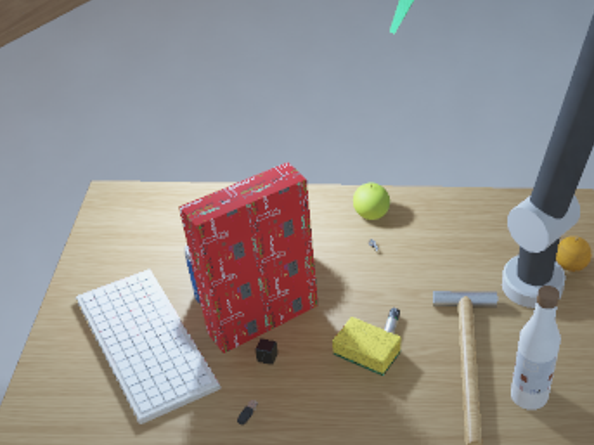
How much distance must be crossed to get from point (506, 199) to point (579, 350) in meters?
0.40

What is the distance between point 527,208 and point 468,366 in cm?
26.7

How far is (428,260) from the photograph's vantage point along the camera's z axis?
61.26 inches

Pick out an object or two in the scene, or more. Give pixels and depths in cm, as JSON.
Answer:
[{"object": "bottle", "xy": [537, 352], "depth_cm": 119.9}, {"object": "sponge", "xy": [368, 345], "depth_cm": 136.8}, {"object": "hammer", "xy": [468, 355], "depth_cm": 134.8}]

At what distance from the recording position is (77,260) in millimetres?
1622

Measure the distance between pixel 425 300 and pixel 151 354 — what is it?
0.46m

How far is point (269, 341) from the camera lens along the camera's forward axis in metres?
1.40

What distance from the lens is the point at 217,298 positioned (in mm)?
1349

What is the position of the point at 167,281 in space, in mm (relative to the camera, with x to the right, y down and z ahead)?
(-223, 105, 1565)

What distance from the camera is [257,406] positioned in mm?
1336

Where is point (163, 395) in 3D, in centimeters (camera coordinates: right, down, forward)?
(-20.1, 26.6, 135.2)

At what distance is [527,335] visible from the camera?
47.42 inches

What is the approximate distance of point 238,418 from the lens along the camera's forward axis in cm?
131.3

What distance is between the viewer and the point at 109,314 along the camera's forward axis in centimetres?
149.1
